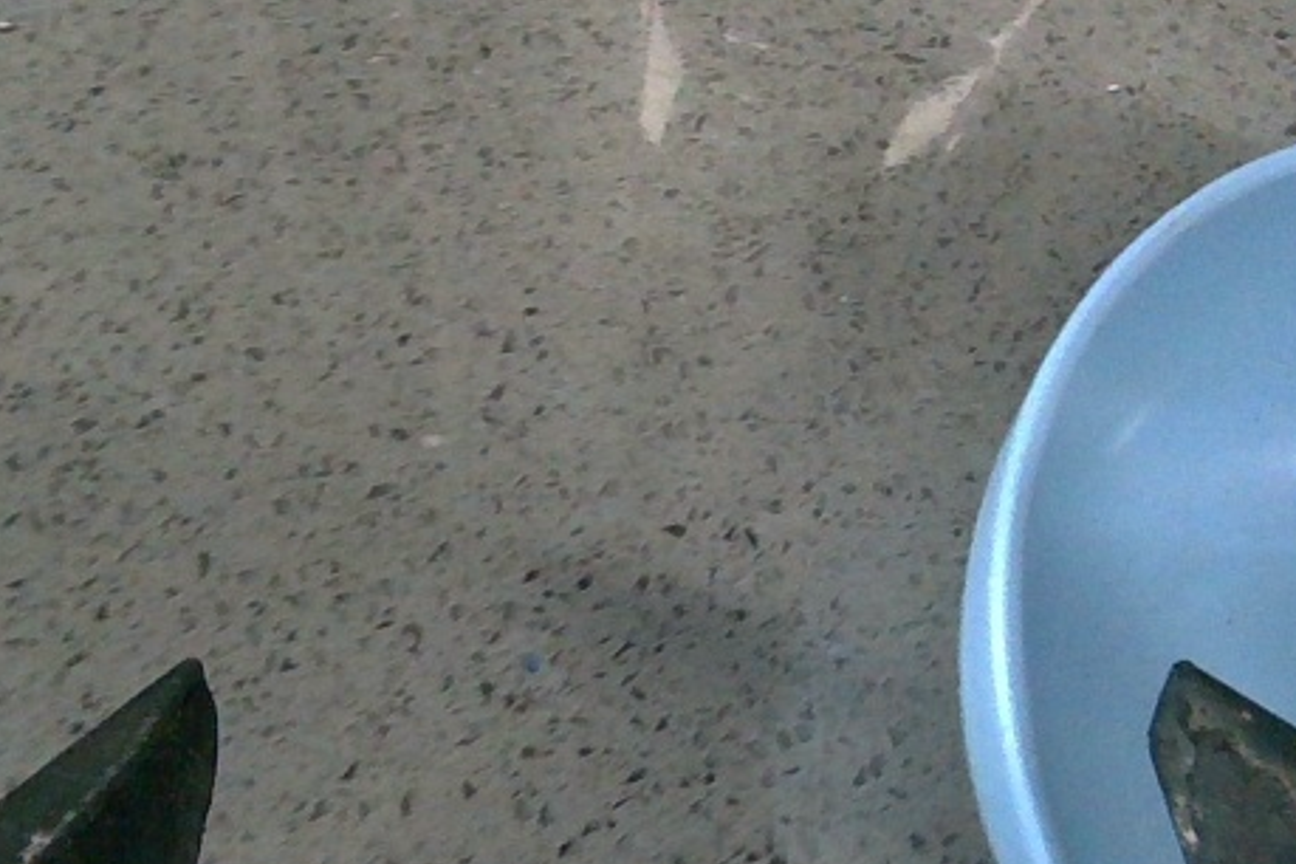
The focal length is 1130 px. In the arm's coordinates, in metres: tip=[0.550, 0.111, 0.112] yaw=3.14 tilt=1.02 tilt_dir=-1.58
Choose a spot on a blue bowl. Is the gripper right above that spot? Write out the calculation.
Blue bowl: pixel (1232, 489)
Going straight down, the gripper lands at: (621, 830)
Error right in the picture ≈ 0.090 m
Error up in the picture ≈ 0.047 m
Picture right, in the arm's axes = (cos(yaw), sin(yaw)) = (cos(3.14), sin(3.14)) = (-1.000, 0.002)
Picture up, in the arm's axes = (-sin(yaw), cos(yaw)) = (-0.002, -1.000)
Move = error right × picture right + error up × picture up = 0.090 × (-1.000, 0.002) + 0.047 × (-0.002, -1.000) = (-0.090, -0.047) m
Goal = tip + move = (0.550, 0.111) + (-0.090, -0.047) = (0.460, 0.064) m
Length of the move = √((-0.090)² + (-0.047)²) = 0.102 m
Lined up (within 0.02 m)? 0.102 ≥ 0.02, so no
